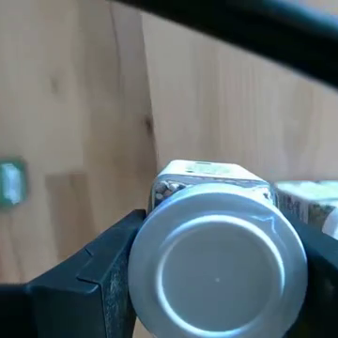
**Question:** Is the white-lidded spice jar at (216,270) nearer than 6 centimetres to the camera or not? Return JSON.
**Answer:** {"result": false}

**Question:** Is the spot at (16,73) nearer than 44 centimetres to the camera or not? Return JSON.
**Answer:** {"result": true}

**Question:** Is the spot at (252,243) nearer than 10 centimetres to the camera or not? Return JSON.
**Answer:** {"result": true}

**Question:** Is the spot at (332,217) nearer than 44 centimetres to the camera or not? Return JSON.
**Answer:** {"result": true}

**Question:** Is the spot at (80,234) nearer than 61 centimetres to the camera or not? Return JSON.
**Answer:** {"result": true}

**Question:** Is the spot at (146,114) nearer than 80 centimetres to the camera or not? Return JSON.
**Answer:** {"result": true}

